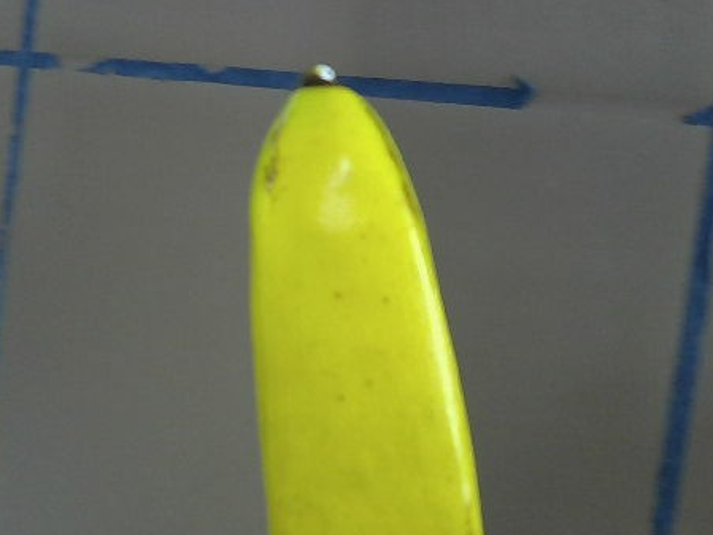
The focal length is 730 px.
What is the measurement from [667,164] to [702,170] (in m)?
0.015

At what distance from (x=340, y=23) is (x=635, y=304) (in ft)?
0.691

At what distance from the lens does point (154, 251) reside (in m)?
0.428

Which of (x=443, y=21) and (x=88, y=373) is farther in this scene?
(x=88, y=373)

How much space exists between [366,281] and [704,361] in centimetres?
27.5

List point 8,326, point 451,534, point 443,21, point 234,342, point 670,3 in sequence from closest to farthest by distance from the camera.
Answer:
1. point 451,534
2. point 670,3
3. point 443,21
4. point 234,342
5. point 8,326

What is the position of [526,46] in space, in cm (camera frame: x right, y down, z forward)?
(8.5, -11.0, 37.3)

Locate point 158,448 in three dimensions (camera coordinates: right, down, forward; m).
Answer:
(-0.117, 0.107, 0.426)

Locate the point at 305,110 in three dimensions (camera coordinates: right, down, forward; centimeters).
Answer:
(-1.0, -3.1, 14.7)

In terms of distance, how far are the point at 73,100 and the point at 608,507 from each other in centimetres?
37.7

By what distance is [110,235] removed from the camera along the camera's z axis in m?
0.436

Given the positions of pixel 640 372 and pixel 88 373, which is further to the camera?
pixel 88 373

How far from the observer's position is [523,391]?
0.371m

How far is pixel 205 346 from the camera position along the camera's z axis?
418mm

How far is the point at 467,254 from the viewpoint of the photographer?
37.9cm

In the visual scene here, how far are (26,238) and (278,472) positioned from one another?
14.95 inches

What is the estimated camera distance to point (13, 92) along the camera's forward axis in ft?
1.498

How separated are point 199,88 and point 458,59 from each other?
5.85 inches

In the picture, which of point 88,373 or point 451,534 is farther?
point 88,373

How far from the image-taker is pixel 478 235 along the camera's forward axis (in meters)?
0.378

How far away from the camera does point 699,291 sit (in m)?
0.350

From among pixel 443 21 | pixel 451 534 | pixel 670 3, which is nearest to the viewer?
pixel 451 534

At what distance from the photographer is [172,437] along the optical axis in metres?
0.424
